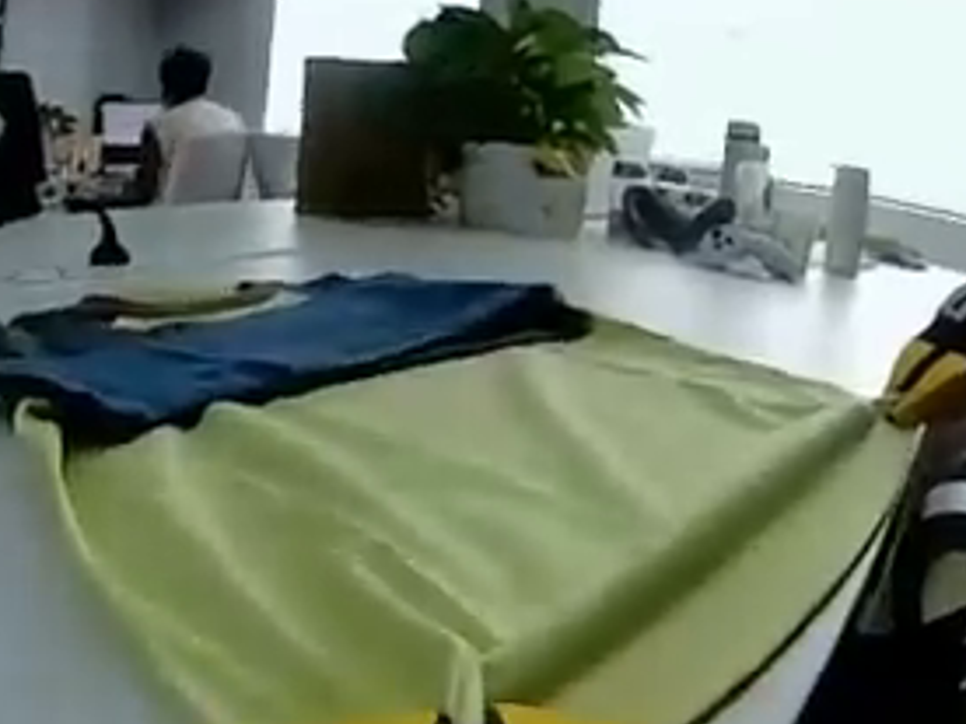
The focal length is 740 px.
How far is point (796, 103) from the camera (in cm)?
229.2
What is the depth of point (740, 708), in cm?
13.3
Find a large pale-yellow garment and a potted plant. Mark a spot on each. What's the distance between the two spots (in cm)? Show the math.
Large pale-yellow garment: pixel (586, 529), depth: about 19.5 cm
Potted plant: pixel (526, 103), depth: about 101.5 cm
Difference in the image plane: about 44.7 cm
Depth difference = 101.5 - 19.5 = 82.0 cm
Distance = sqrt(difference in the image plane^2 + depth difference^2) = sqrt(44.7^2 + 82.0^2) = 93.4 cm
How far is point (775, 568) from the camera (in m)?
0.183
